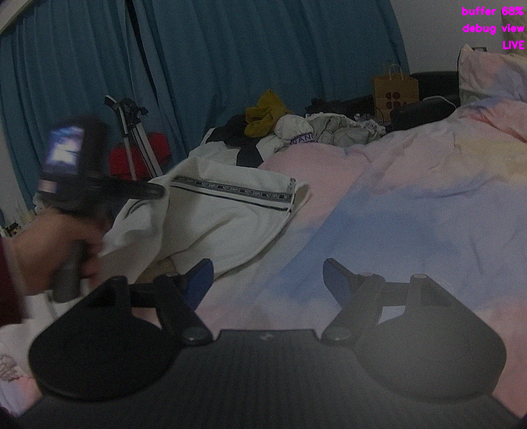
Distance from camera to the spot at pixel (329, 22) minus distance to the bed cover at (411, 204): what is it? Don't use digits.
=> eighty-six centimetres
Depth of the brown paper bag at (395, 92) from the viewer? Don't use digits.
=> one hundred fourteen centimetres
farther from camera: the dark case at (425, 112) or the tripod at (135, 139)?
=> the tripod
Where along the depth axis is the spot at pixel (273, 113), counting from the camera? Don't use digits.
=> one hundred three centimetres
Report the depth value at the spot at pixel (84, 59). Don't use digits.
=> one hundred ten centimetres
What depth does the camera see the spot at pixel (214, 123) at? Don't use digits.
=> one hundred forty-two centimetres
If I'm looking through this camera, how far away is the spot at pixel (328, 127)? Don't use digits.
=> ninety-seven centimetres
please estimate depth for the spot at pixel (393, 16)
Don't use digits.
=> one hundred fifteen centimetres
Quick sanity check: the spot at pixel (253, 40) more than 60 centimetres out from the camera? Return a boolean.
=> true
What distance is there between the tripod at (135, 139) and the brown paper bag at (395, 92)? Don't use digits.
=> one hundred forty-seven centimetres
